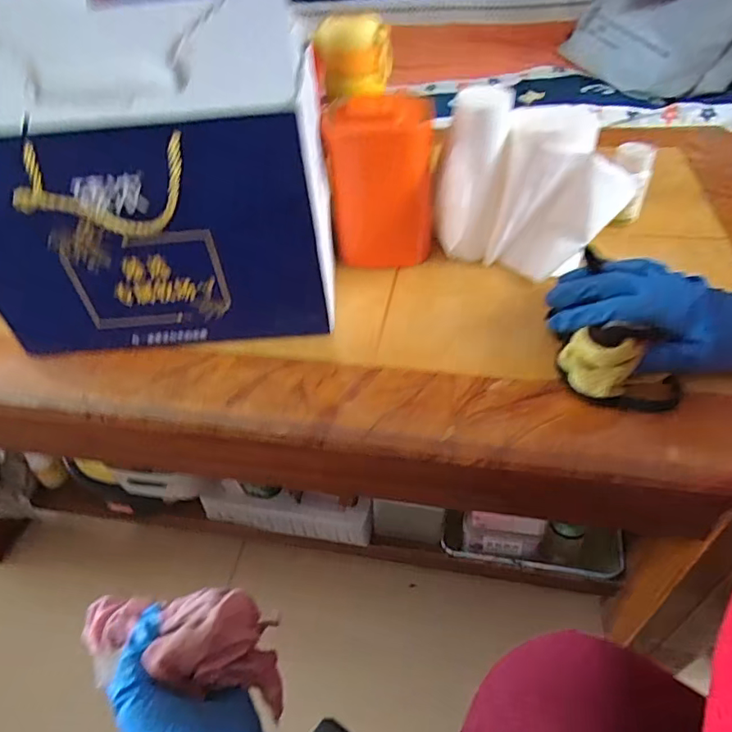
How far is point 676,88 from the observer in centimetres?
106.1

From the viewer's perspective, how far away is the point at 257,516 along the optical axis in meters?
0.731

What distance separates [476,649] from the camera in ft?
2.444

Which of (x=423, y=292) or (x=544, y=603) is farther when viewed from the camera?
(x=544, y=603)

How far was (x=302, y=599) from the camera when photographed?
78.6 centimetres

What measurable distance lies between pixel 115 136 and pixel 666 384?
1.481 ft

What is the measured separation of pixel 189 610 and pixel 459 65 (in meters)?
1.382

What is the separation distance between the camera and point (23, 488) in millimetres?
794

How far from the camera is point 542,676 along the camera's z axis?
0.292 m

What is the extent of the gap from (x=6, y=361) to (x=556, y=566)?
0.665 meters

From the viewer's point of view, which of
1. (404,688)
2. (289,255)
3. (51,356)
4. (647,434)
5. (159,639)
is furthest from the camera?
(404,688)

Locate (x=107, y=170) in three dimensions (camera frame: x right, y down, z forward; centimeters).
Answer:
(-19.0, -14.1, 39.5)

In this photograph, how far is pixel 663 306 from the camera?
0.408 m

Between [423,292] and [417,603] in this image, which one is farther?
[417,603]

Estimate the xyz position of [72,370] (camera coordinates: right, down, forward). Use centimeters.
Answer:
(-27.3, 0.6, 49.0)

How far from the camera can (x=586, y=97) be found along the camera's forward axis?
3.603 ft

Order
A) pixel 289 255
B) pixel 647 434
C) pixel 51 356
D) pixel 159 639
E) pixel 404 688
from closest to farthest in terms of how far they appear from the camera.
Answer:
pixel 159 639, pixel 647 434, pixel 289 255, pixel 51 356, pixel 404 688

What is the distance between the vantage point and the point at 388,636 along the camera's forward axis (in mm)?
761

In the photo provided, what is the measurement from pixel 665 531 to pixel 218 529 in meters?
0.596

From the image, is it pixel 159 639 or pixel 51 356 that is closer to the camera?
pixel 159 639

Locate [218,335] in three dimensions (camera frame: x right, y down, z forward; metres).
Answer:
(-0.138, -0.026, 0.495)

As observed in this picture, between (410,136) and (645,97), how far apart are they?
87.5 cm

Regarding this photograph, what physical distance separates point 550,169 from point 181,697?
0.517m
